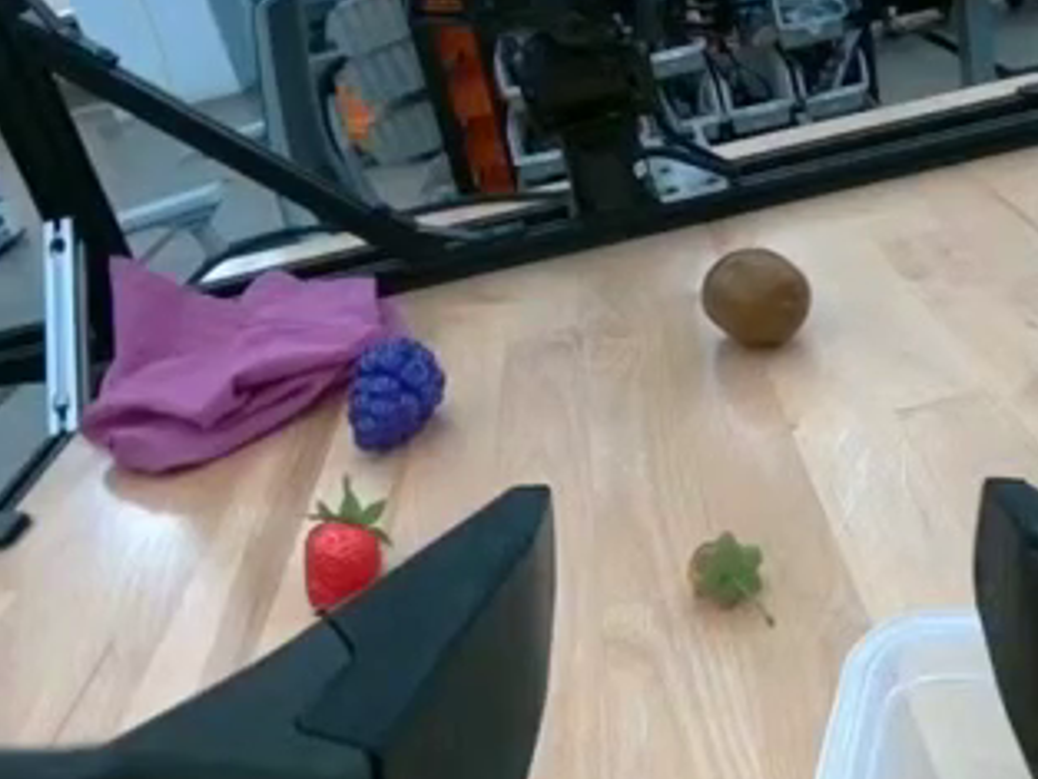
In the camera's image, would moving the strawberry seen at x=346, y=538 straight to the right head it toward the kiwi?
yes
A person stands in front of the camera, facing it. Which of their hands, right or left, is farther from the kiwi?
right
